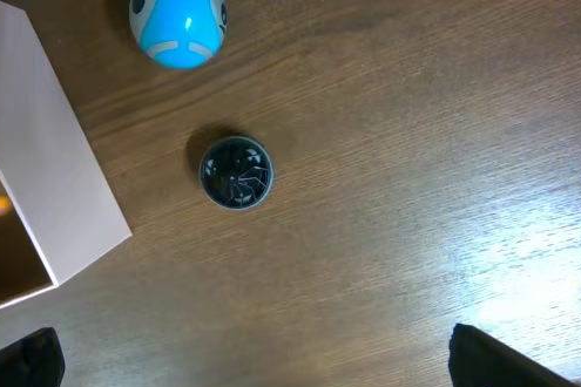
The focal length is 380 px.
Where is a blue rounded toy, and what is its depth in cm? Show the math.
Location: (176, 25)
Endpoints: (134, 34), (224, 34)
Size in pixels = 224 - 134 = 90 px
Physical size ~ 5.5 cm
Distance = focal length * physical size / size in pixels = 380 * 5.5 / 90 = 23.2 cm
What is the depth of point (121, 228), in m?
0.30
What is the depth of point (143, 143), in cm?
29.5
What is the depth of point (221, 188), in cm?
27.1
